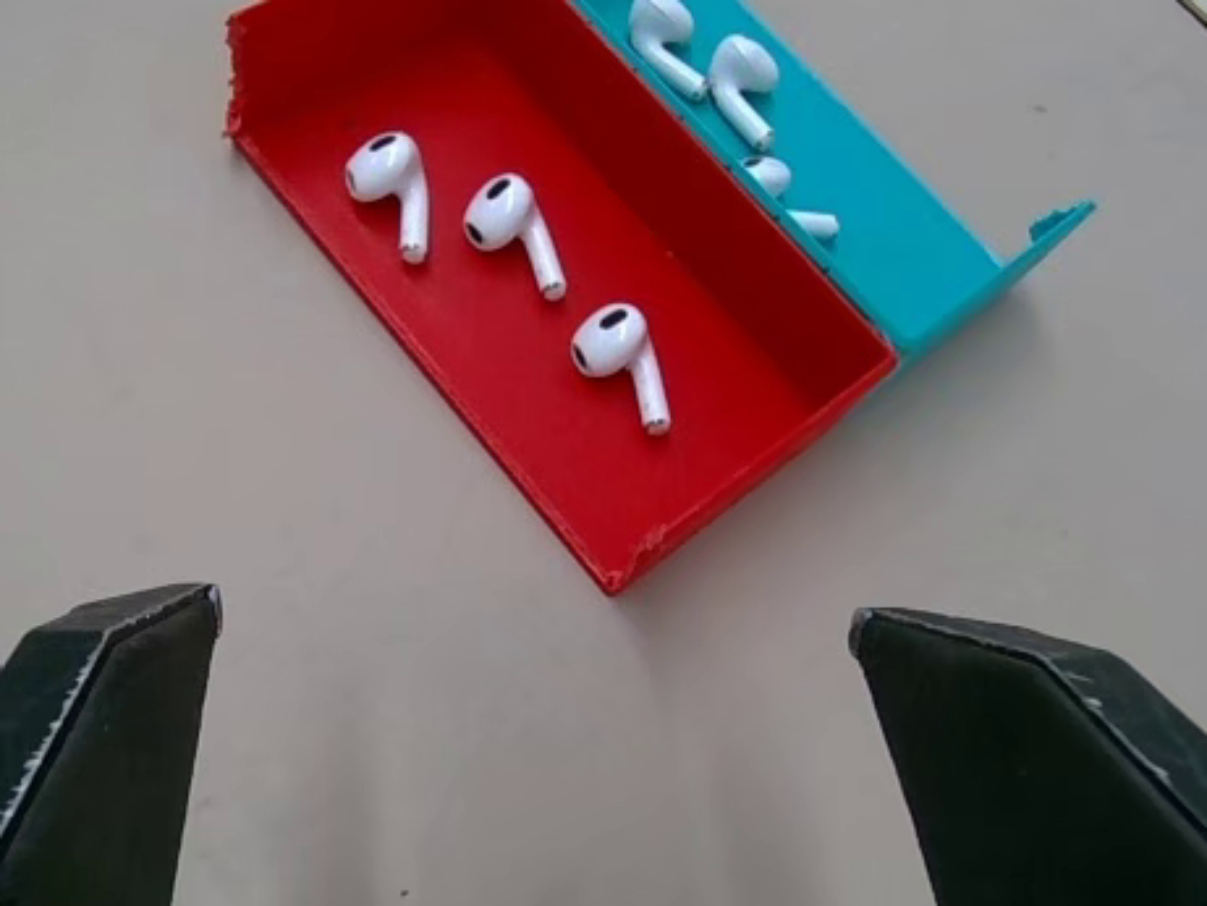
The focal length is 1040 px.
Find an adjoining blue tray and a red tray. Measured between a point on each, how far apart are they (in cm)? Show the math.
Adjoining blue tray: pixel (915, 271), depth ≈ 26.7 cm
Red tray: pixel (438, 40), depth ≈ 26.8 cm
Difference in the image plane ≈ 13.8 cm
Depth difference = 26.8 - 26.7 = 0.1 cm
Distance = sqrt(difference in the image plane^2 + depth difference^2) = sqrt(13.8^2 + 0.1^2) = 13.8 cm
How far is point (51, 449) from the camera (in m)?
0.223
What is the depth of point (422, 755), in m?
0.210
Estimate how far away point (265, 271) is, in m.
0.245
